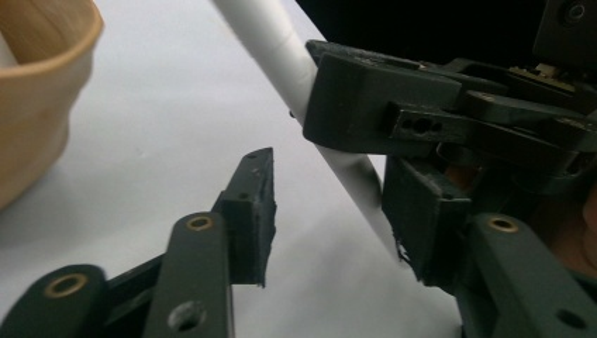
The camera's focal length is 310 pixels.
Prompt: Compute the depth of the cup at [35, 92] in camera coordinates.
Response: 74 mm

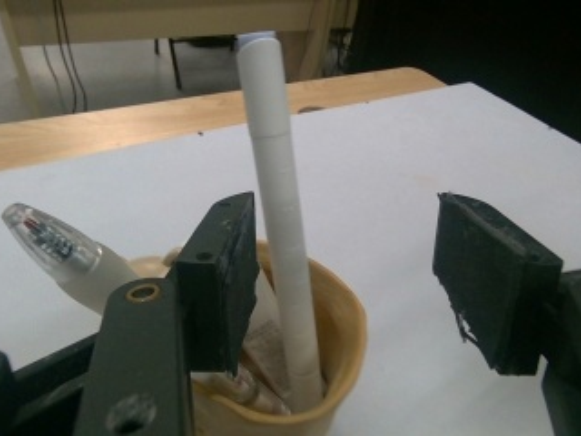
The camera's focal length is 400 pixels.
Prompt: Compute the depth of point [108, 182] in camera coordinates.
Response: 292 mm

